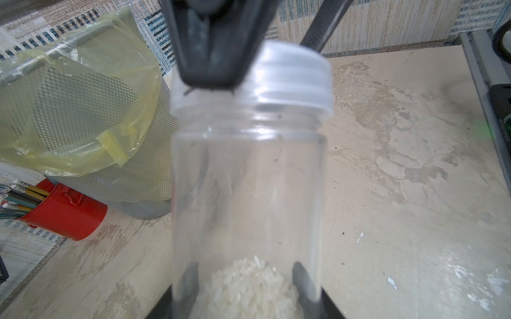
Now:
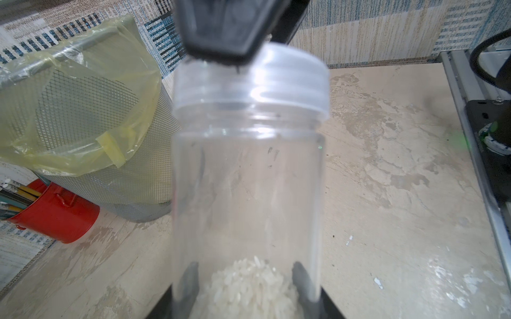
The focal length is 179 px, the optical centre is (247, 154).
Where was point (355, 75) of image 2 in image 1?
[365, 63]
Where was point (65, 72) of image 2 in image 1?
[60, 70]
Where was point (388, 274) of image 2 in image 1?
[403, 273]
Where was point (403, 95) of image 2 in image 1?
[418, 82]
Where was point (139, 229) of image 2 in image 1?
[145, 227]
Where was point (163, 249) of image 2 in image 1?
[170, 246]
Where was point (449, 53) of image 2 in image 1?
[469, 33]
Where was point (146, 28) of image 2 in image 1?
[146, 22]
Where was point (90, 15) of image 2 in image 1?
[89, 11]
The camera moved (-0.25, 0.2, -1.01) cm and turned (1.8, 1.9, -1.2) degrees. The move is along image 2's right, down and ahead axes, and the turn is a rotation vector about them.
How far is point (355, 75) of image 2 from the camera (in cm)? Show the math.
Same point in image 1: (365, 63)
Lens distortion: small
Corrected for the turn = (365, 63) rotated by (-1.8, -1.9, 1.2) degrees = (357, 74)
Disparity in x = 357 - 355 = 2 px, too small to triangulate
Depth by eye ≈ 46.4 cm
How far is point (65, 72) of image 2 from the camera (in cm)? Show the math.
Same point in image 1: (60, 70)
Lens distortion: small
Corrected for the turn = (60, 70) rotated by (-1.8, -1.9, 1.2) degrees = (52, 70)
Disparity in x = 52 - 65 = -13 px
Pixels from centre = 52 - 247 = -195 px
Depth = (focal length · move right - pixels from centre · move ahead) / disparity = (179 · (-0.25) - (-195) · (-1.01)) / (-13) = (-44.75 - 196.95) / (-13) = -241.7 / (-13) = 18.6 cm
